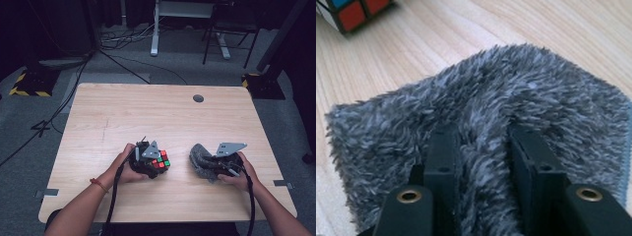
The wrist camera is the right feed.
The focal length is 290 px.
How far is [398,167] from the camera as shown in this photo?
110mm

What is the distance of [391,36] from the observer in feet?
0.603

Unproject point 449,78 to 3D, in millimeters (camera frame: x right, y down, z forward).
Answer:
(-11, -17, 126)

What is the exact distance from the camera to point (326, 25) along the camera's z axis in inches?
7.23

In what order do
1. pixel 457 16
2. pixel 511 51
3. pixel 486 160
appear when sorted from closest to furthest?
pixel 486 160 < pixel 511 51 < pixel 457 16

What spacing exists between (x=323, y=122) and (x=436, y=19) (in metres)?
0.099

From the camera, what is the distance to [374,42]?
0.591ft

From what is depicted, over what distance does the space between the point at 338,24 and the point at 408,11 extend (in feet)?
0.161

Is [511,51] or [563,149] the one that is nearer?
[563,149]

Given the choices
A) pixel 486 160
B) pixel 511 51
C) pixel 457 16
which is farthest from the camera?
pixel 457 16

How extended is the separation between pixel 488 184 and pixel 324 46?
0.143m

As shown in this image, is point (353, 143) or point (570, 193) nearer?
point (570, 193)

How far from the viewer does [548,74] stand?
0.137 m

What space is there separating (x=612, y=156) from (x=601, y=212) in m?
0.071

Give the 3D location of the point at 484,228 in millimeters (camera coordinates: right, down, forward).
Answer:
(3, 33, 85)

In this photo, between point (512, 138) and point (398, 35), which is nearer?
point (512, 138)

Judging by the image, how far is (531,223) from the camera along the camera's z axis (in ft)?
0.260

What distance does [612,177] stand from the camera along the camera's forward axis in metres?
0.119

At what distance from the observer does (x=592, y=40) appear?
0.646 feet

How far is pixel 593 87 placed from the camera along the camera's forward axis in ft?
0.503

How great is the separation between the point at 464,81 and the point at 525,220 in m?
0.065

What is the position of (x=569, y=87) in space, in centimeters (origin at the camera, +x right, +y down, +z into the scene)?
(4.4, -1.4, 13.7)

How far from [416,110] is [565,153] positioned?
2.48 inches
